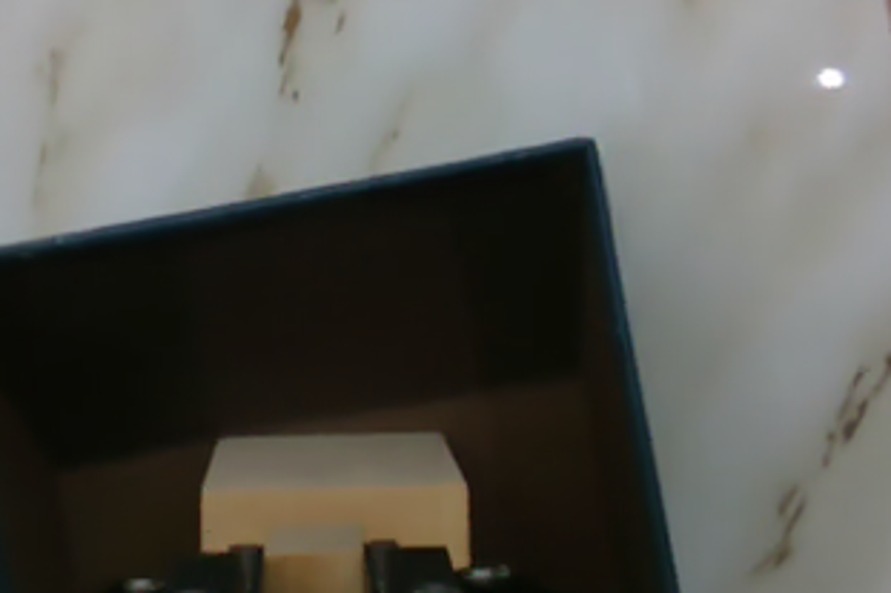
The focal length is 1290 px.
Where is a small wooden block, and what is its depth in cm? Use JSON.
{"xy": [379, 482], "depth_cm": 27.6}
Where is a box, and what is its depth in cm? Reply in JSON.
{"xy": [388, 305], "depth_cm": 33.9}
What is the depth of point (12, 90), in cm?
34.0
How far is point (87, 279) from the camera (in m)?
0.338
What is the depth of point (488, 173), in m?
0.290
